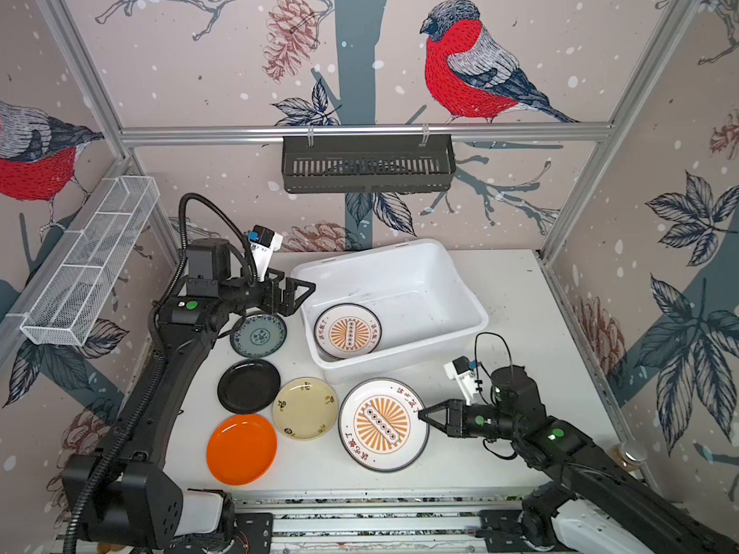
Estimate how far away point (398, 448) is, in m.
0.747
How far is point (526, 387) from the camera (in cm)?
61.2
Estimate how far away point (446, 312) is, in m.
1.077
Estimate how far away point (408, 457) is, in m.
0.729
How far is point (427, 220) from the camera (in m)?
1.187
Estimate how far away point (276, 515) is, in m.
0.792
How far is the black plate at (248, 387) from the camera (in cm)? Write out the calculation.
Actual size: about 15.4 cm
Edges: (216, 387), (279, 387)
Size in the image = 279 - 216 = 63 px
Focal length: about 390 px
Distance from the camera = focal length * actual size / size in the image = 390 * 15.4 / 63 = 95.3 cm
